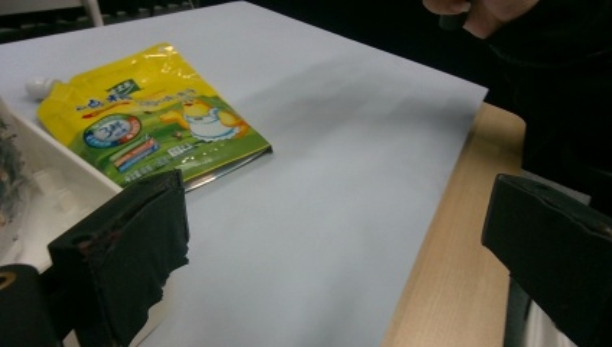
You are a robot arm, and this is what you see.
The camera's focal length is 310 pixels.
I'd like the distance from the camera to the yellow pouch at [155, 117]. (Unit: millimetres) 264 mm.
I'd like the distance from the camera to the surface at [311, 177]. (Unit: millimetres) 278 mm.
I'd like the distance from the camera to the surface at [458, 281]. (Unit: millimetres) 245 mm.
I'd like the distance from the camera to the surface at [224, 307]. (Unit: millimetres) 182 mm.
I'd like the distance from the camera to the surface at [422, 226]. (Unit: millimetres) 257 mm.
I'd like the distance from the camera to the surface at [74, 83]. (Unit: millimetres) 309 mm.
